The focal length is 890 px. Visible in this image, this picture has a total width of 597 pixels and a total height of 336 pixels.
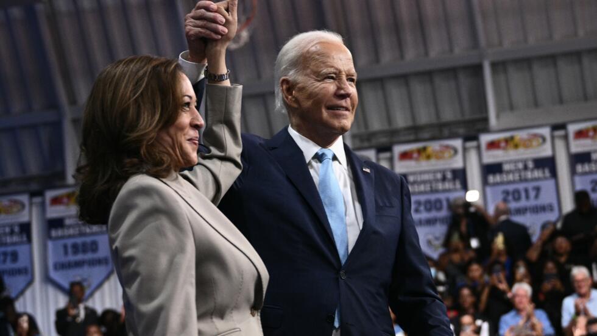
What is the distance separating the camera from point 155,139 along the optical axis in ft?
6.64

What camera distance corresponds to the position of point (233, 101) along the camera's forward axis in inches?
101

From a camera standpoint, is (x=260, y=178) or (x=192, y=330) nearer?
(x=192, y=330)

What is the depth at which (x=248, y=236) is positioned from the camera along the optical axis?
107 inches

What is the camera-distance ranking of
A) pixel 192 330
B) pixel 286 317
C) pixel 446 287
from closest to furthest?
pixel 192 330
pixel 286 317
pixel 446 287

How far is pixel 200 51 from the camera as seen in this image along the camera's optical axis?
256cm

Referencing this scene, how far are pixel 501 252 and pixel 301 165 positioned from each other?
7778 millimetres

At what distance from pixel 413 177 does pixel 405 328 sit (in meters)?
9.45

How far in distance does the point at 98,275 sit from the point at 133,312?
11.5m

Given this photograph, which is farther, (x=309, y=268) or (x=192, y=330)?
(x=309, y=268)

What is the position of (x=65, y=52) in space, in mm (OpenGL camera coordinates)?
(-3660, 1809, -13984)

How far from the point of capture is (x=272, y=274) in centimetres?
269

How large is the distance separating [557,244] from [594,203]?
211 centimetres

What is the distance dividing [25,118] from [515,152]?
762 cm

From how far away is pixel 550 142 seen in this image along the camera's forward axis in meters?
11.9

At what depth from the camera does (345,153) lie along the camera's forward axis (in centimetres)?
301

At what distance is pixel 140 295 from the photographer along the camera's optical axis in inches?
72.6

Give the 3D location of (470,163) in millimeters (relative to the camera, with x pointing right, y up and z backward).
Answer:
(2355, 67, -12180)

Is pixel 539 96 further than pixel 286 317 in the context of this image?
Yes

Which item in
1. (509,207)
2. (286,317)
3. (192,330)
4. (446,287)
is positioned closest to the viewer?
(192,330)

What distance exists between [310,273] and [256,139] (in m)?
0.54

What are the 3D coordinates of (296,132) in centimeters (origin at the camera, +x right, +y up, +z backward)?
(-1, 12, -300)

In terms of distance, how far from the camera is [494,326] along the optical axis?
8742 millimetres
